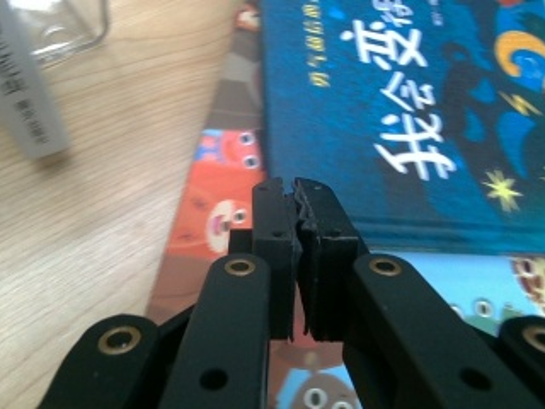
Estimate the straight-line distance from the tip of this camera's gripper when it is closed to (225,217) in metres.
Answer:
0.025

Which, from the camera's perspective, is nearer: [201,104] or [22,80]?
[22,80]

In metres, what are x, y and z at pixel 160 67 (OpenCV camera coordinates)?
(-0.051, -0.063, 0.166)

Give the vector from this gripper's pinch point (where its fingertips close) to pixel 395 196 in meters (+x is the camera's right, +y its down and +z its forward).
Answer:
(0.042, -0.005, 0.026)

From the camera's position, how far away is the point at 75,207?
0.133 meters

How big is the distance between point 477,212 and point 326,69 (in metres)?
0.085

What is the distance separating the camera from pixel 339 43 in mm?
169

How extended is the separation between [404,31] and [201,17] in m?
0.100

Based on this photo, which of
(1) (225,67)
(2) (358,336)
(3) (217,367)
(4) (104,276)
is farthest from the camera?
(1) (225,67)

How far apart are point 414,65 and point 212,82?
95 millimetres

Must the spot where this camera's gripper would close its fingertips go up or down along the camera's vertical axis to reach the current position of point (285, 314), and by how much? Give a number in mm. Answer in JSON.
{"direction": "down", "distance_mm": 21}

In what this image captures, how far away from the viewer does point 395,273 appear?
73 mm

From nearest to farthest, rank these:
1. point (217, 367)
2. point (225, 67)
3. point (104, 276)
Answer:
point (217, 367) < point (104, 276) < point (225, 67)

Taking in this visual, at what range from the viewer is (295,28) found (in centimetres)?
16.5

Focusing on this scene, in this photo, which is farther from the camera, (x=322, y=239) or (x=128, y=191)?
(x=128, y=191)

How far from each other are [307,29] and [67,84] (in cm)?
10.6

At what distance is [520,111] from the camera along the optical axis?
0.186 meters

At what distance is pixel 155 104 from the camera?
0.518ft

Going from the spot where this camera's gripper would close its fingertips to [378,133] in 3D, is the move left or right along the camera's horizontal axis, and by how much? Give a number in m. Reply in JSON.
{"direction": "right", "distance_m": 0.039}

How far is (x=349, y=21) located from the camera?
17.7 centimetres

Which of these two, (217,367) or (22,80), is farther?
(22,80)

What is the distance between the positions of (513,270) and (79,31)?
209 mm

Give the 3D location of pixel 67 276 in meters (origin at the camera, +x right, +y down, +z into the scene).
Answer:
(-0.071, 0.025, 0.124)

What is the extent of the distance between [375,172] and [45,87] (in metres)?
0.112

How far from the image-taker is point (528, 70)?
19.9 centimetres

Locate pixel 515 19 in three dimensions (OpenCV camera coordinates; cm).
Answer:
(13.4, -10.2, 21.0)

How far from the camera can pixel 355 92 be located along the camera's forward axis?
159 millimetres
